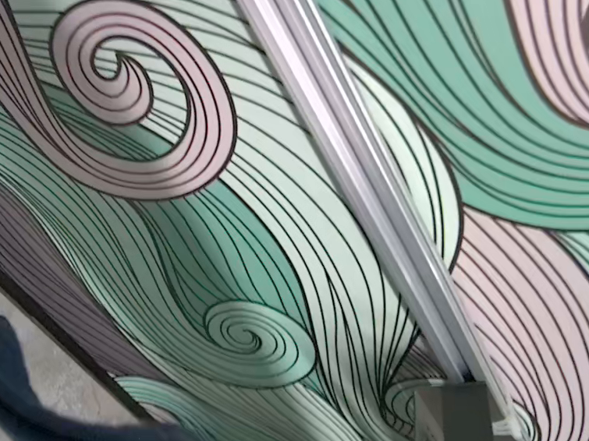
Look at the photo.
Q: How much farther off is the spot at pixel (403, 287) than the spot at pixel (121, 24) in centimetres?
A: 7.5 centimetres
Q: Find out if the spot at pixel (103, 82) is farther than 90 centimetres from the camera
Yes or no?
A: No
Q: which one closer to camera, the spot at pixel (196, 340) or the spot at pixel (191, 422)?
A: The spot at pixel (196, 340)
